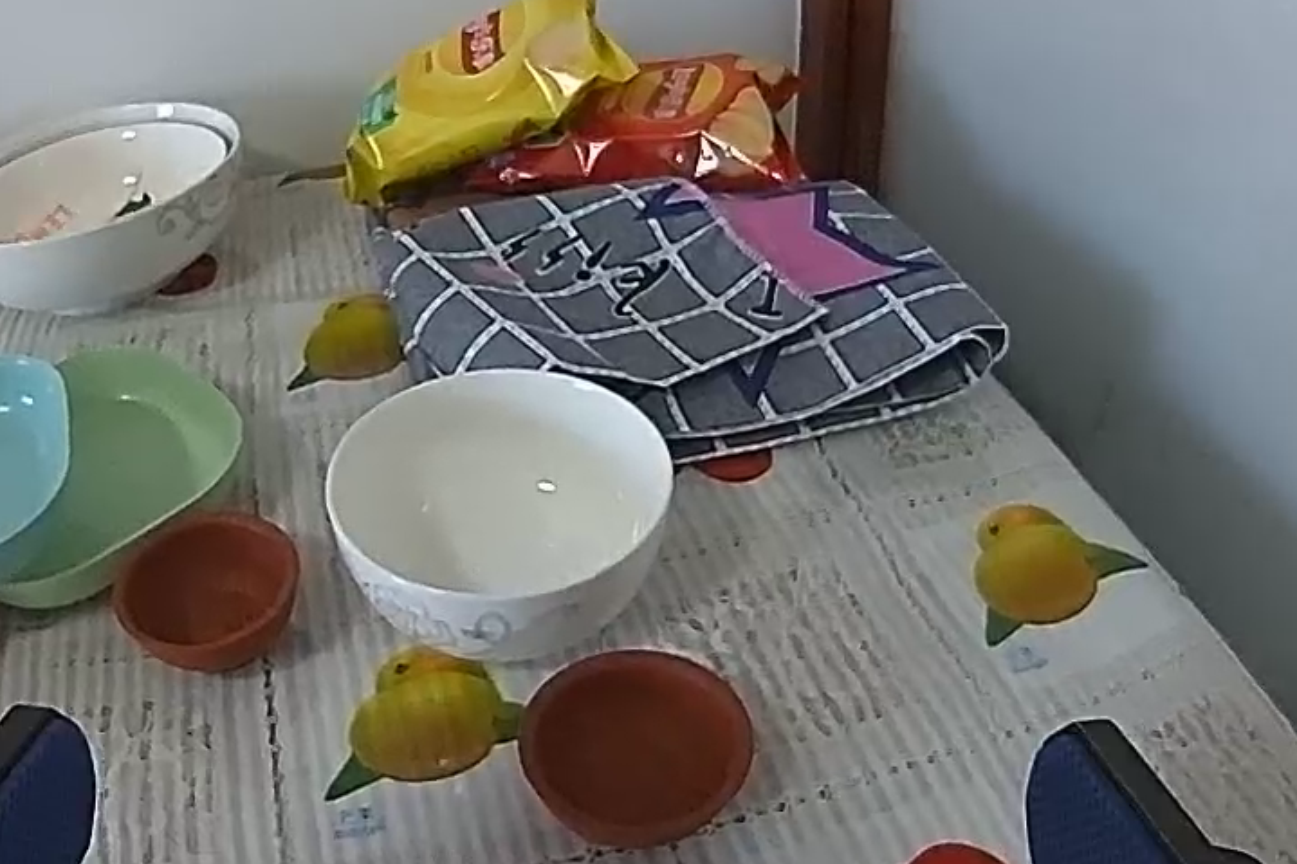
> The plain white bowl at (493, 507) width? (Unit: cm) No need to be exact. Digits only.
12
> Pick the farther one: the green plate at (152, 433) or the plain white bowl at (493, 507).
green plate
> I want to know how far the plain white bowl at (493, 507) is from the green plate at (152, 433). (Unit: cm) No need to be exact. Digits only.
18
